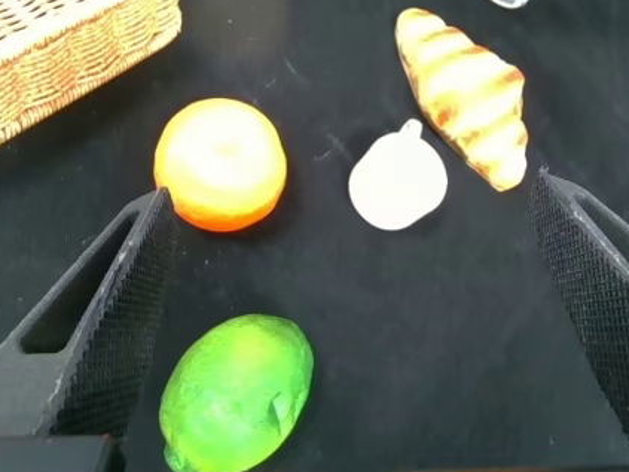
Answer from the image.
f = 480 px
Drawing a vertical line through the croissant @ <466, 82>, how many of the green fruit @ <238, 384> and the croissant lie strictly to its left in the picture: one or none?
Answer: One
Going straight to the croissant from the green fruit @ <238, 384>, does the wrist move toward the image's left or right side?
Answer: Right
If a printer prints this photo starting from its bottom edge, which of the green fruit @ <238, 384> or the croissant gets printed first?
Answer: The green fruit
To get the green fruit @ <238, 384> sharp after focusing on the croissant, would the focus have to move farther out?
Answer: No
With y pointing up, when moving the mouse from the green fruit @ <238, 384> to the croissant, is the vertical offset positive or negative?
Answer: Positive
